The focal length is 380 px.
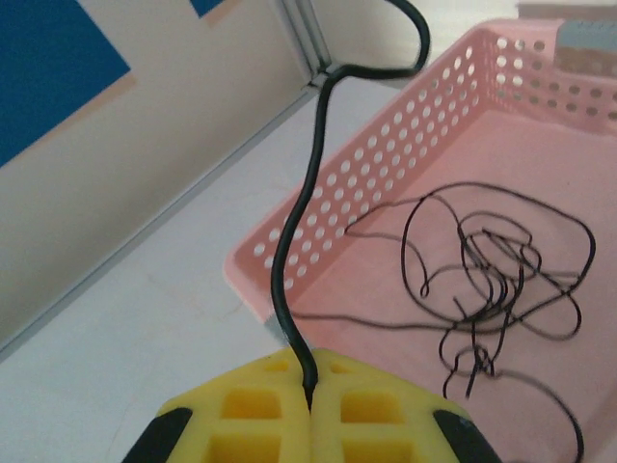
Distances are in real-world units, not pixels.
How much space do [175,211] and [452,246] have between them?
33.1cm

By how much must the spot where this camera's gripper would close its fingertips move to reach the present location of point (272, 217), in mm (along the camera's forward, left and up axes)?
(169, 25, 43)

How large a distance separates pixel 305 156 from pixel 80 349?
1.016 ft

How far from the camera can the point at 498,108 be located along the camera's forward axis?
343 mm

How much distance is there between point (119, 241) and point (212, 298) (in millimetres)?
263

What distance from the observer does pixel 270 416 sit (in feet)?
0.240

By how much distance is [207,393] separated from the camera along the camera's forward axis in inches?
2.73

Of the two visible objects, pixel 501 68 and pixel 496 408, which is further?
pixel 501 68

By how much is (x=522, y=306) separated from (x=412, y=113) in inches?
6.41

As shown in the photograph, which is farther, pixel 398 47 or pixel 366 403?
pixel 398 47

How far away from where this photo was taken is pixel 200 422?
6.1 centimetres

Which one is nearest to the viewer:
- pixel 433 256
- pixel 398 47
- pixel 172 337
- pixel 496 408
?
pixel 496 408

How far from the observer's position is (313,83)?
561 mm

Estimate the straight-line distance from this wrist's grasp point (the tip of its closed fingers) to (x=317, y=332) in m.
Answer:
0.196

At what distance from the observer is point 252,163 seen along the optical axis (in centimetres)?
46.1

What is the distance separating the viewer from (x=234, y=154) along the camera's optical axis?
51.5 centimetres

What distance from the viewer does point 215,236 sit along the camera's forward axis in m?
0.406

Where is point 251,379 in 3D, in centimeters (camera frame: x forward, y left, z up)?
(7.4, 1.1, -2.9)

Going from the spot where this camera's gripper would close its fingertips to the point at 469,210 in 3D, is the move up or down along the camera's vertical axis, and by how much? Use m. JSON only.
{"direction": "up", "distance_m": 0.050}

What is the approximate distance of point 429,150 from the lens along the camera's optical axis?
1.081ft

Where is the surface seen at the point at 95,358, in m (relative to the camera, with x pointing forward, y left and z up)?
(0.365, 0.205, -0.123)

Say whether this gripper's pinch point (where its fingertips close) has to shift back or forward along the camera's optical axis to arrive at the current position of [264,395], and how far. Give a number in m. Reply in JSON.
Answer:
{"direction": "back", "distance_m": 0.021}

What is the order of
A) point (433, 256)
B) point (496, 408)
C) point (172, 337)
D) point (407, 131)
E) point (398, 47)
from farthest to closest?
point (398, 47)
point (172, 337)
point (407, 131)
point (433, 256)
point (496, 408)

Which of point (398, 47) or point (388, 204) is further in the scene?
point (398, 47)

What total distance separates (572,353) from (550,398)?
0.096 ft

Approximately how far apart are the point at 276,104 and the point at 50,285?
1.350ft

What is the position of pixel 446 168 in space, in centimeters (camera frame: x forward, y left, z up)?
(33.0, -12.2, 5.5)
